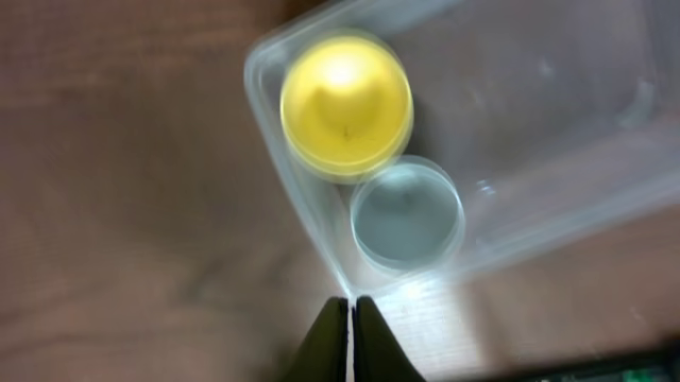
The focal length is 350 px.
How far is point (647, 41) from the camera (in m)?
0.297
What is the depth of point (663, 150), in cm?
32.0
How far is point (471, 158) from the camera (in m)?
0.323
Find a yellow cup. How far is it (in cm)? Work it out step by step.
Pixel: (347, 132)
Endpoints: (287, 138), (405, 74)
Span in the image = sqrt((405 - 287)^2 + (138 - 74)^2) = 134 px
Actual span ≈ 8.9 cm
Depth = focal length * actual span / span in the image = 350 * 8.9 / 134 = 23.2 cm
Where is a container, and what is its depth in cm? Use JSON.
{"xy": [544, 75], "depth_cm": 30.4}
